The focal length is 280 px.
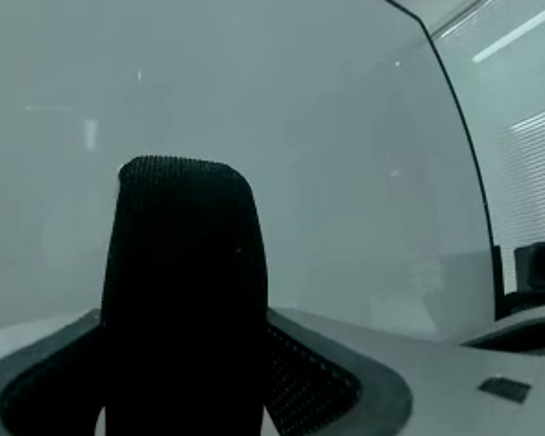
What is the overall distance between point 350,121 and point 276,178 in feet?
0.490

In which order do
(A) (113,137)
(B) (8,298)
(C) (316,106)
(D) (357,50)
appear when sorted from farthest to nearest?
(D) (357,50) → (C) (316,106) → (A) (113,137) → (B) (8,298)

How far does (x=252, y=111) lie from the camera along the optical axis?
26.2 cm

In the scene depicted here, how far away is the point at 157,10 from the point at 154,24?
0.076 ft

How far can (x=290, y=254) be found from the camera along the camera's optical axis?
26.5 cm

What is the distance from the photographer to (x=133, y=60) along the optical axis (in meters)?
0.198

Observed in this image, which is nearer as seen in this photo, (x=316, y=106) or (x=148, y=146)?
(x=148, y=146)

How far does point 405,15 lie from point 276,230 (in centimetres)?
66.1

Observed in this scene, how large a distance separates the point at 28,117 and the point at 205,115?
0.151 meters

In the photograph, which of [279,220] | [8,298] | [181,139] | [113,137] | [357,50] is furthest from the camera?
[357,50]

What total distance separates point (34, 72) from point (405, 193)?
1.474 feet

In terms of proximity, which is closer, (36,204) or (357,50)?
(36,204)

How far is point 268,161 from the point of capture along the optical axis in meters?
0.264

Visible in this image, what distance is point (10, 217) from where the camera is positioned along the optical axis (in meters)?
0.135

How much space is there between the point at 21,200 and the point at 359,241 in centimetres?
32.2

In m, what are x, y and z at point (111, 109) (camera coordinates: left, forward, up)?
(0.124, 0.184, 0.086)

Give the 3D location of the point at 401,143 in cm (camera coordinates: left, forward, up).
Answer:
(-19.5, 41.1, 10.4)

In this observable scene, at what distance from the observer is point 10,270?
0.133 meters

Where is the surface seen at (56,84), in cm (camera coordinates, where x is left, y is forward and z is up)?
(16.6, 15.8, 10.5)

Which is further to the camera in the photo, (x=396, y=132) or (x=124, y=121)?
(x=396, y=132)

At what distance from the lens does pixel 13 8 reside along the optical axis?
13.3cm

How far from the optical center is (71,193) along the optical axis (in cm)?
16.2

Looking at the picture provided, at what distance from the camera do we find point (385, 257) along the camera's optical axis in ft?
1.130
